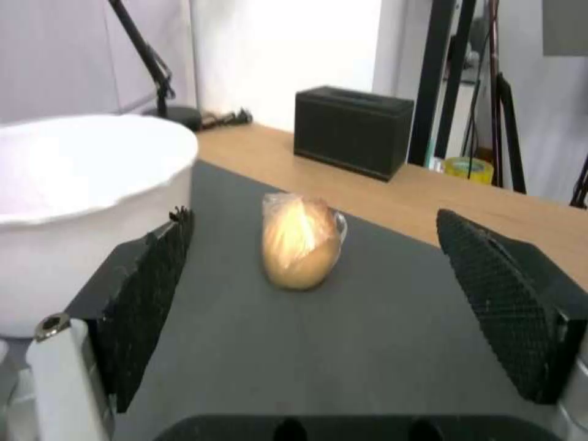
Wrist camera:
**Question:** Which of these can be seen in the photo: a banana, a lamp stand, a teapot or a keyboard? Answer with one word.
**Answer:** Lamp

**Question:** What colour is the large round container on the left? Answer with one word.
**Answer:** White

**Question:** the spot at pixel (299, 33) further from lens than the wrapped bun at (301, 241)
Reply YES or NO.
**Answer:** YES.

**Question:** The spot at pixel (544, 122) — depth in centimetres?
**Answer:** Around 212.3 centimeters.

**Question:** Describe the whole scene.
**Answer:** A bread-like item in clear plastic wrap sits on a dark grey mat on a wooden table, between two black textured gripper fingers. A large white bowl-like container is on the left, and a black box stands on the table behind. Further back are a black lamp stand, some dark upright poles and a yellow roll against pale walls.

